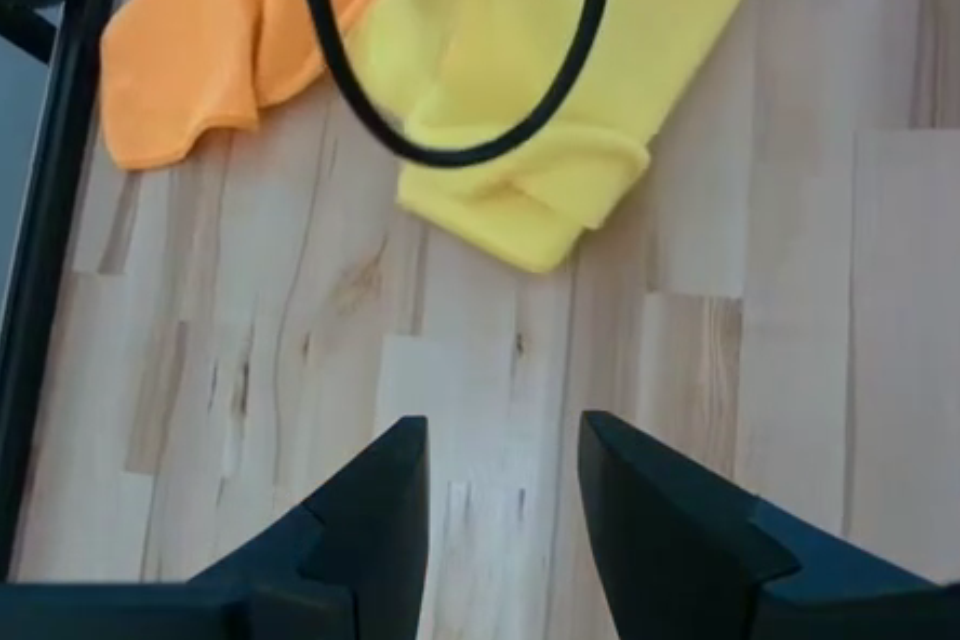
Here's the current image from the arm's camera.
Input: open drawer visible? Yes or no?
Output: No
